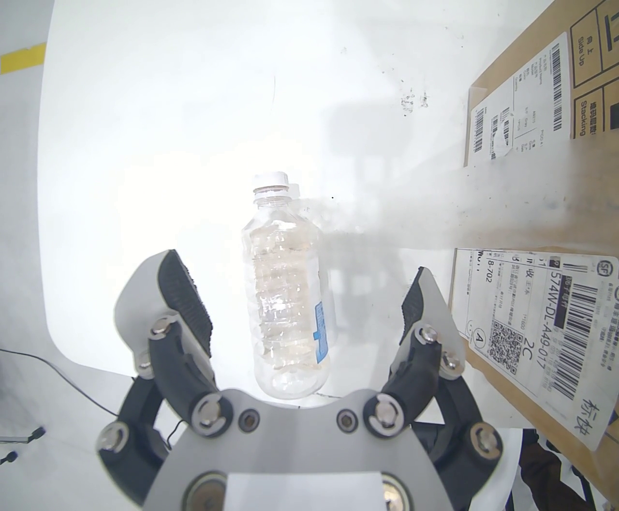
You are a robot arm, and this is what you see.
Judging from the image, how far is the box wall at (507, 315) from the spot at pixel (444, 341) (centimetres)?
9.5 centimetres
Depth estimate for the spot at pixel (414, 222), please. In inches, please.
8.4 inches
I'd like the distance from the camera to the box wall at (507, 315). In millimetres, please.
142 millimetres
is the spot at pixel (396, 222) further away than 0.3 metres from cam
no
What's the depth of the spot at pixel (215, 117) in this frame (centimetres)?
21.9 centimetres
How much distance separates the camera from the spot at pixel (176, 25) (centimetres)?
21.0 centimetres
